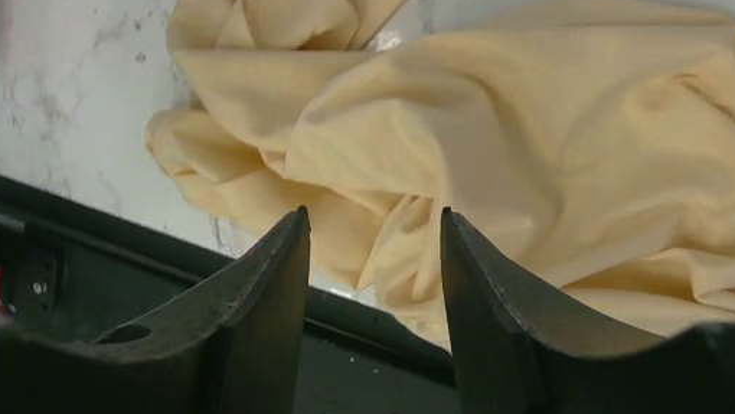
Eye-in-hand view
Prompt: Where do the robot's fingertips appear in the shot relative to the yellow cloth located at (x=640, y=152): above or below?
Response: Below

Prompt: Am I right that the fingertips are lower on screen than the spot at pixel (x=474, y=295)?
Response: No

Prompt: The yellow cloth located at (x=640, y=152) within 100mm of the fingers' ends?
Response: No

